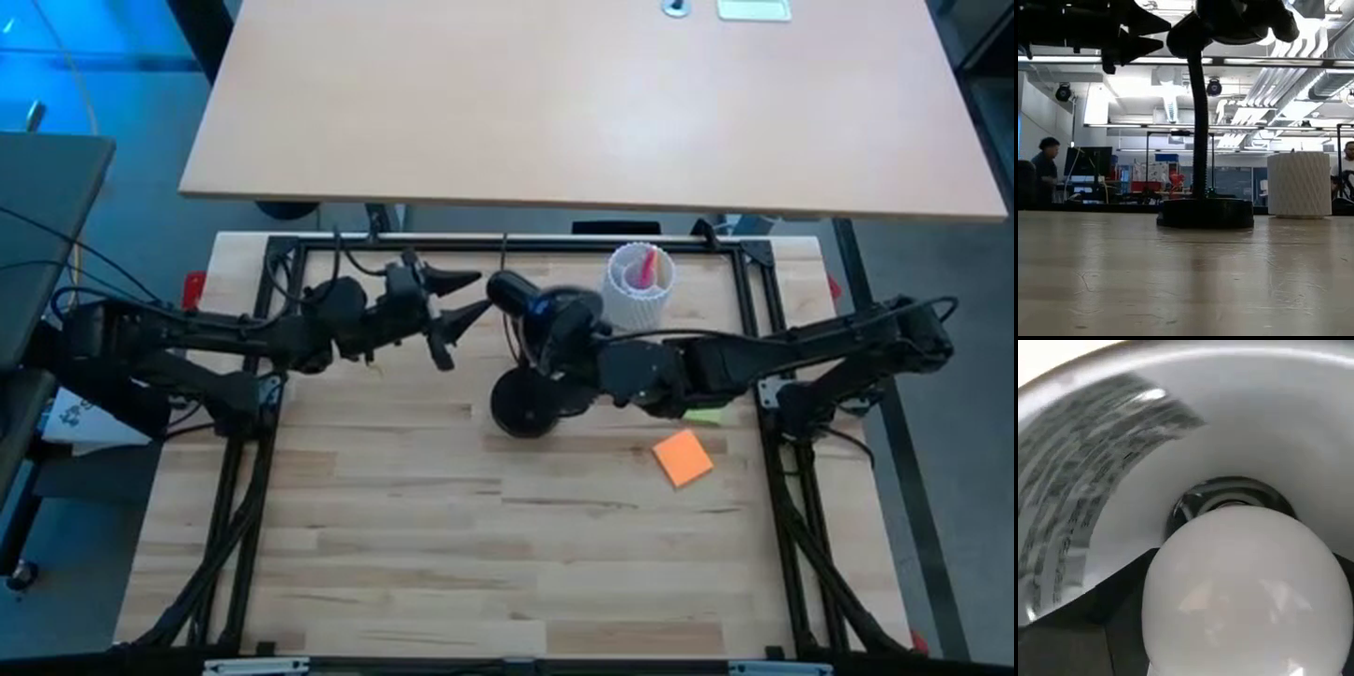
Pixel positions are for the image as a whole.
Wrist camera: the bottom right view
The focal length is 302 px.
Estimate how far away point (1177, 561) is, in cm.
7.1
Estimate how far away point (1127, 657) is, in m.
0.07
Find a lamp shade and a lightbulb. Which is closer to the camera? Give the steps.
Lamp shade: at (1046, 508), depth ≈ 8.6 cm
Lightbulb: at (1247, 584), depth ≈ 6.6 cm
Compare the depths: 6.6 < 8.6
Answer: lightbulb
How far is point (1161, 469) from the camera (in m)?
0.10
